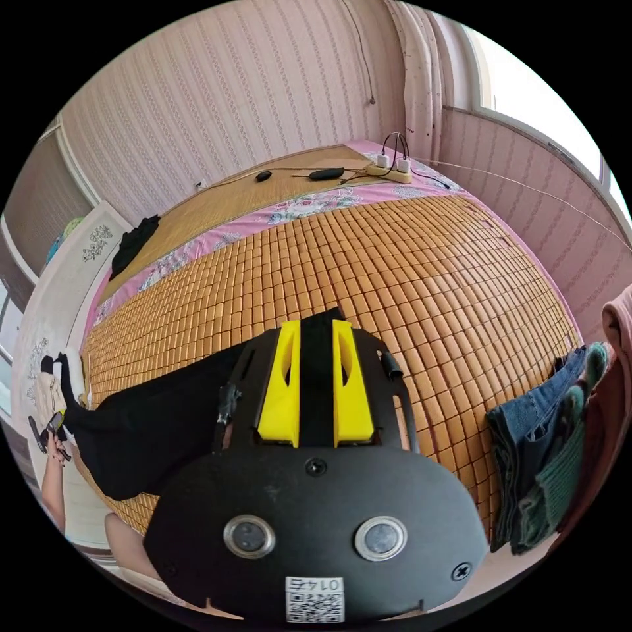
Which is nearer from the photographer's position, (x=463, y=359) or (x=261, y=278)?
(x=463, y=359)

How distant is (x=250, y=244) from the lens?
47.8 cm

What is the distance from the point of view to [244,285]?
1.314ft

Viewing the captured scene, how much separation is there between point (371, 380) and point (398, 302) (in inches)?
10.40

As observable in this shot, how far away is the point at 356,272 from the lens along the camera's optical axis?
35.5 centimetres

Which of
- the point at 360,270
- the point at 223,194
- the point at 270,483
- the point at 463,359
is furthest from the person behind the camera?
the point at 223,194

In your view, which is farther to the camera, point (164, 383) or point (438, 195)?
point (438, 195)

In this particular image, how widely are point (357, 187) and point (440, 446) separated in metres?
0.736

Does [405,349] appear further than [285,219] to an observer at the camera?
No

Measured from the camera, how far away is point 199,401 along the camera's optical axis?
27.8 centimetres

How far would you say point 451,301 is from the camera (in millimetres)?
286

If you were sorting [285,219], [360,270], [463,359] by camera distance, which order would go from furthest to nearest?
1. [285,219]
2. [360,270]
3. [463,359]

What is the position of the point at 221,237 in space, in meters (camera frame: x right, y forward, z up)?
(-0.332, 0.546, 0.290)

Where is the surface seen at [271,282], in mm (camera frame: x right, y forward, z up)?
(-102, 388, 85)

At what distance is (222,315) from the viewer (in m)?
0.373

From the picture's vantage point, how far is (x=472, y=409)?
0.197 metres

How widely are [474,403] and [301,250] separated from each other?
1.490ft

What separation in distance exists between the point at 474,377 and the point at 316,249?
0.403 meters

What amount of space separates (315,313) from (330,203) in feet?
1.322

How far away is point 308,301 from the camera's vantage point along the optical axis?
344 mm

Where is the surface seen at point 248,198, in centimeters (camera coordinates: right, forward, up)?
(-30.7, 67.4, 54.1)

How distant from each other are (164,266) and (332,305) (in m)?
0.709

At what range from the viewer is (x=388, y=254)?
0.365m
